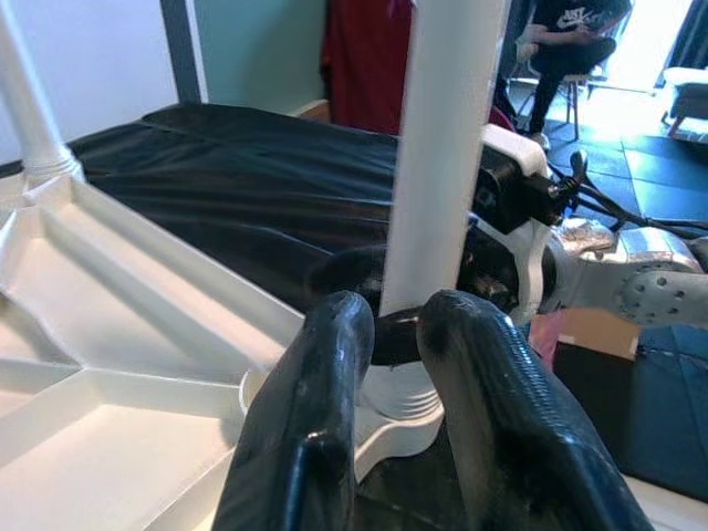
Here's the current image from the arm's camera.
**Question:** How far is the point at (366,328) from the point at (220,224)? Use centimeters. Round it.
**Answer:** 36 cm.

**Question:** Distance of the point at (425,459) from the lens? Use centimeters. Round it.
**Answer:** 24 cm.

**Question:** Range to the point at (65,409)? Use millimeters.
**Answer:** 237 mm.

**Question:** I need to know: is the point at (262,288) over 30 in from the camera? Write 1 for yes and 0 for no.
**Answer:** 0

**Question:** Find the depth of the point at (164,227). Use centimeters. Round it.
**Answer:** 41 cm.

